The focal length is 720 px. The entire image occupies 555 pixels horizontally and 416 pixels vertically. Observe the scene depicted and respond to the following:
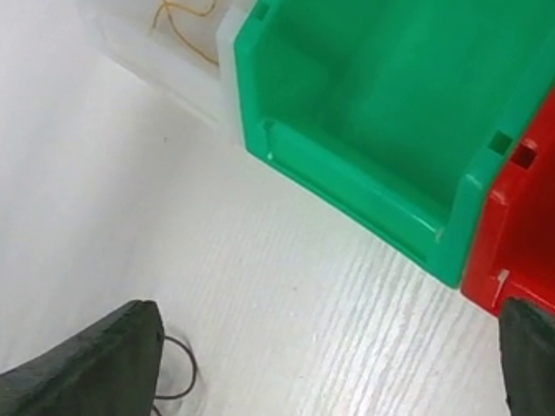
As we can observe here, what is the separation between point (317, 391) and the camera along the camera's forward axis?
34.3 cm

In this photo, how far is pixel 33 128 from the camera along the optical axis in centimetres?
45.2

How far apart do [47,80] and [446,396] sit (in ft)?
0.99

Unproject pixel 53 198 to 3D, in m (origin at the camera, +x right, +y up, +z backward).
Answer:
(-0.132, 0.006, -0.438)

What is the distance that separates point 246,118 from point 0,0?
0.24 metres

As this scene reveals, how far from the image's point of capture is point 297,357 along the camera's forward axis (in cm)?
35.0

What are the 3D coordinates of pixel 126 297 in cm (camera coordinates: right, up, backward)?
(-8.2, -5.0, -40.3)

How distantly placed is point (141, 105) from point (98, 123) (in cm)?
3.2

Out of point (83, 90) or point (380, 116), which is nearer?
point (380, 116)

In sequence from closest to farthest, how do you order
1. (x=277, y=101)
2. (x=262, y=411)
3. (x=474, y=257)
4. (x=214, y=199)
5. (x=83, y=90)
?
1. (x=474, y=257)
2. (x=277, y=101)
3. (x=262, y=411)
4. (x=214, y=199)
5. (x=83, y=90)

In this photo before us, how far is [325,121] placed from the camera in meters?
0.35

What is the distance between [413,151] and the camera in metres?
0.33

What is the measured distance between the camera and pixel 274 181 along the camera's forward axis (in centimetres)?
36.8

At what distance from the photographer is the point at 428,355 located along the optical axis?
12.57 inches

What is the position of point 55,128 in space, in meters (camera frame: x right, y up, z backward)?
(-0.132, 0.047, -0.443)

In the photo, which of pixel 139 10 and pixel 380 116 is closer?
pixel 380 116

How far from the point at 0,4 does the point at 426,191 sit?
314 millimetres

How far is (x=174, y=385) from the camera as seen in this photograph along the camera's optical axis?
1.252 feet

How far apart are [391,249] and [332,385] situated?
0.07m

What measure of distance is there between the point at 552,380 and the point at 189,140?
30.7cm

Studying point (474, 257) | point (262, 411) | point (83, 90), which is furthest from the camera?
point (83, 90)

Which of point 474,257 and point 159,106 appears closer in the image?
point 474,257

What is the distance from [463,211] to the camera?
0.828 ft
